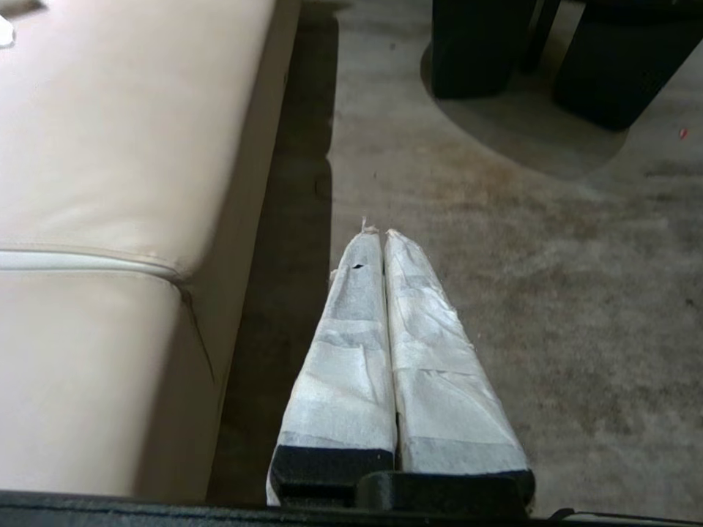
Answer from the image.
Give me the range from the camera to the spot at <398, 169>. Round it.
47 in.

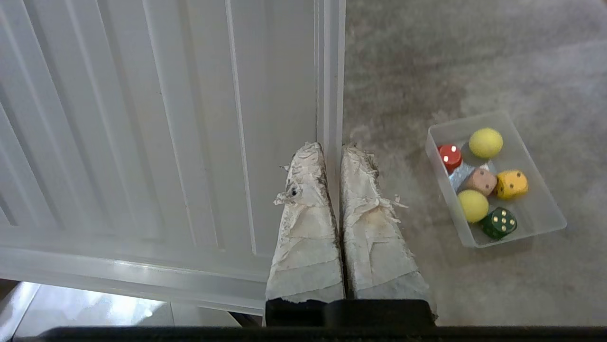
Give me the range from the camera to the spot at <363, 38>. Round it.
34 in.

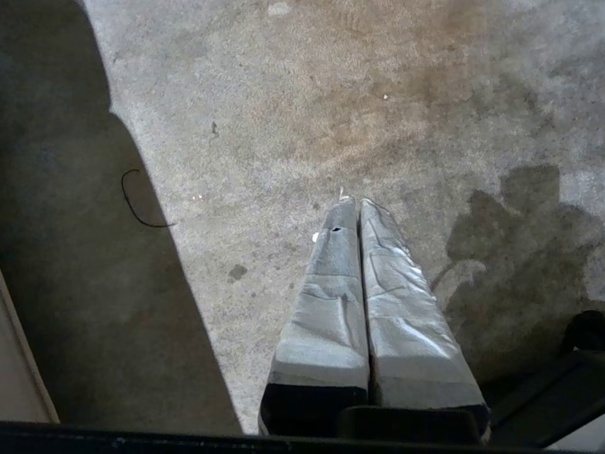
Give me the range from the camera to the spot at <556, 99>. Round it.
20 in.

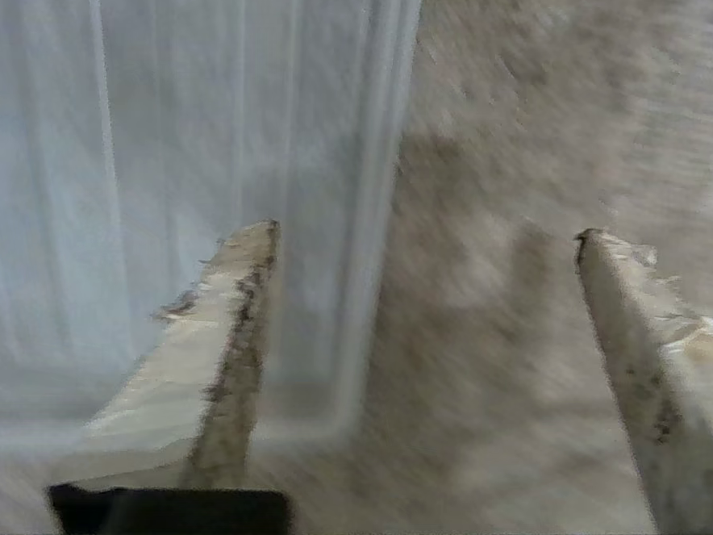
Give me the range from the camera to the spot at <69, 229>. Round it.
6 in.

